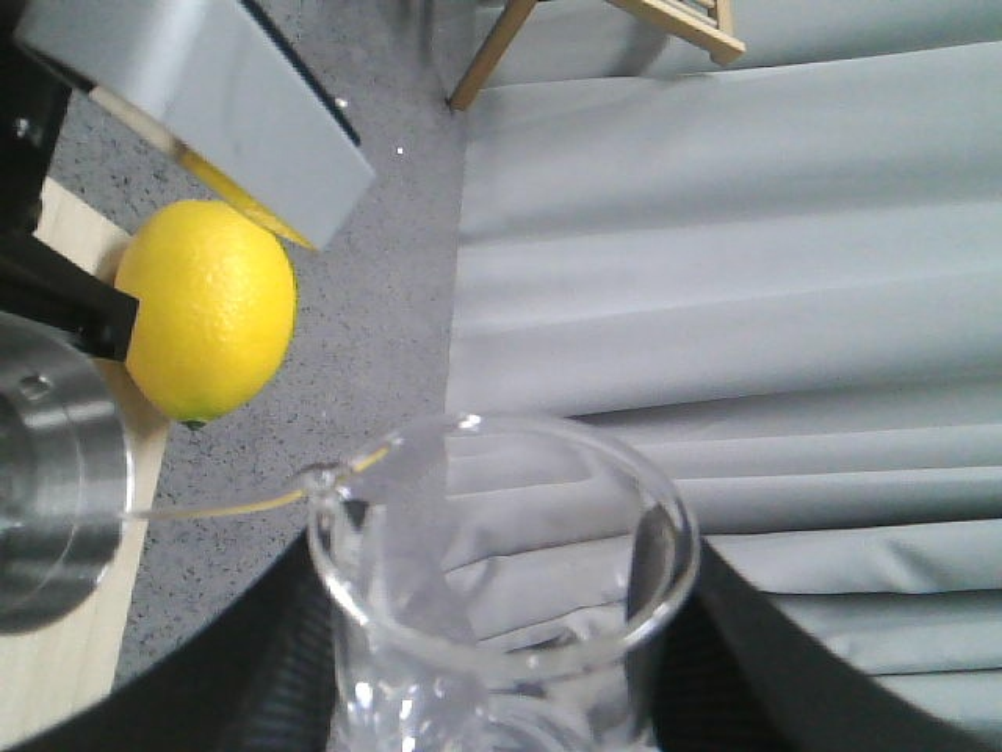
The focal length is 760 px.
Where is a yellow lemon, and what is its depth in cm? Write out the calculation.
Position in the image: (210, 278)
Endpoints: (196, 201), (221, 414)
Size in the image = sqrt((221 - 196)**2 + (414 - 201)**2) = 214 px
Real size ~ 8.1 cm
Distance = focal length * real size / size in the image = 760 * 8.1 / 214 = 28.8 cm
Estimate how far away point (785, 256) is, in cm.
66.7
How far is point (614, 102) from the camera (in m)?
0.73
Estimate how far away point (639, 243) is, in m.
0.71
